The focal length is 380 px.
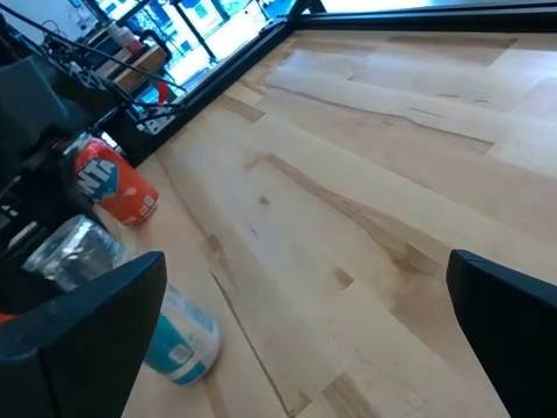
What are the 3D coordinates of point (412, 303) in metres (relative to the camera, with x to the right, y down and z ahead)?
(0.083, 0.059, 0.235)

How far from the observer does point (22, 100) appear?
17.6 centimetres

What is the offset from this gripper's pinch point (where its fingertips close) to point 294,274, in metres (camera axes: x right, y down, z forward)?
(0.003, 0.034, 0.195)

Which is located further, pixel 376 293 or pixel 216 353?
pixel 216 353

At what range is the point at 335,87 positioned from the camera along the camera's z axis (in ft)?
1.573

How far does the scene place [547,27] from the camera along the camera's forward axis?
1.098 ft

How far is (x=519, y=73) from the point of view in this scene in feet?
1.039

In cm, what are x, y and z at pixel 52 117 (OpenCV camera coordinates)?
(-11.8, -4.7, 19.5)

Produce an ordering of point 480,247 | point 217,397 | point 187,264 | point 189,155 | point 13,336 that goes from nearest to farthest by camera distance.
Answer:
point 13,336
point 480,247
point 217,397
point 187,264
point 189,155

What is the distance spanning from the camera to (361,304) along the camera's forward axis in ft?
0.831

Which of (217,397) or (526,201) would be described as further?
(217,397)

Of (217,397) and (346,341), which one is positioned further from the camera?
(217,397)

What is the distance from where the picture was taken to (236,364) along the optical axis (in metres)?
0.276

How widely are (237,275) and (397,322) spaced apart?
6.08 inches

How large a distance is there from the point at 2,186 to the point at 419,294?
0.247 metres

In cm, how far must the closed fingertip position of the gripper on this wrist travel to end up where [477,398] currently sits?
13.8

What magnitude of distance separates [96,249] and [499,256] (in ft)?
0.781

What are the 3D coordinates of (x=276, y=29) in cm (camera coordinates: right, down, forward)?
(-0.4, -35.4, 74.5)

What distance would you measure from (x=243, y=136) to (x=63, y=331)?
0.482m

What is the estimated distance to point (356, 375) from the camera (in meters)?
0.223

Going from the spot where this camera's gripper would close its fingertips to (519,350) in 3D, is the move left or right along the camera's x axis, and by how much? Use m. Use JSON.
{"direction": "right", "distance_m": 0.041}

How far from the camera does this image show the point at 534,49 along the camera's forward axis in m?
0.327

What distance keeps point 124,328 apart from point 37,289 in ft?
0.510

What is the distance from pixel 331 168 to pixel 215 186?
16.9 cm

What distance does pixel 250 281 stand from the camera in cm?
32.6

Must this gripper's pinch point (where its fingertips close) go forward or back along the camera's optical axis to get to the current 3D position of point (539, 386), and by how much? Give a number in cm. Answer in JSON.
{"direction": "back", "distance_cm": 3.5}

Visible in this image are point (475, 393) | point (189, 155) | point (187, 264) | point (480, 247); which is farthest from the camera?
point (189, 155)
